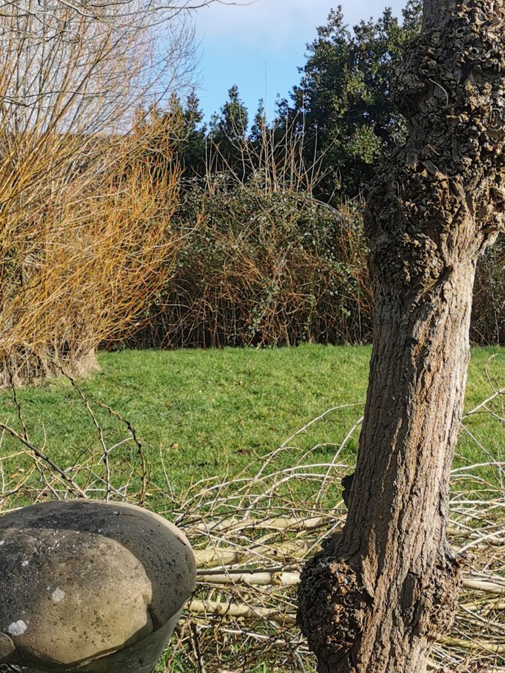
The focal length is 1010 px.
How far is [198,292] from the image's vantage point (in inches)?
680

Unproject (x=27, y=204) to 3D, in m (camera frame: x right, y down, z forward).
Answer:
(-2.64, -1.60, 12.39)

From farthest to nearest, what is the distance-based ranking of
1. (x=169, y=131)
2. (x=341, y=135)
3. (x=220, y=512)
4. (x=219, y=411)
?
(x=341, y=135) → (x=169, y=131) → (x=219, y=411) → (x=220, y=512)

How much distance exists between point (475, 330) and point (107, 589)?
605 inches

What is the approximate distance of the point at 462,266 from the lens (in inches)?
120

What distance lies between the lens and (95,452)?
6.74 meters

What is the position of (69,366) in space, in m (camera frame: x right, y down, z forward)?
(-2.35, 0.35, 13.69)

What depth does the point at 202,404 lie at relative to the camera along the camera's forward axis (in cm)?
1133

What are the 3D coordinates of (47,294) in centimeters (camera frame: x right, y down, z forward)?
(-249, -55, 1291)

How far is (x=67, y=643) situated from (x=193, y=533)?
1.67 meters

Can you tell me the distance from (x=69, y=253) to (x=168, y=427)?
387 cm

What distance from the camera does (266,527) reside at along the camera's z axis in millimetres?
4957

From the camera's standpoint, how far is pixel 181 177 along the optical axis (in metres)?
19.5

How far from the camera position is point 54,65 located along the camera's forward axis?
12555mm

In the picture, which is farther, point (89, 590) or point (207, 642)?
point (207, 642)

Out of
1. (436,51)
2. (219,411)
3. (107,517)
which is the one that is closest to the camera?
(436,51)

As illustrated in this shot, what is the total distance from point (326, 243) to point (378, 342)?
1409cm

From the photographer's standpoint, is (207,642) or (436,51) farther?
(207,642)

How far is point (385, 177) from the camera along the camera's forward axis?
10.0 feet

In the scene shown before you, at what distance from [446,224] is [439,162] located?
0.19m

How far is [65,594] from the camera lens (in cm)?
325

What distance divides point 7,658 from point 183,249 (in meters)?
14.0
